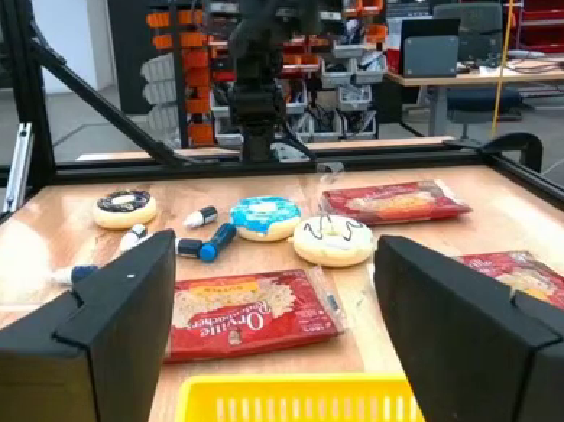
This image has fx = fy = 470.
Which is nearer in depth, the doughnut at [265, 216] or the red food packet at [512, 266]? -> the red food packet
which is deeper the red popcorn packet at [414, 201] or the toy donut at [333, 240] -> the red popcorn packet
Could you tell me the width of the doughnut at [265, 216], in inches? -> 3.1 inches
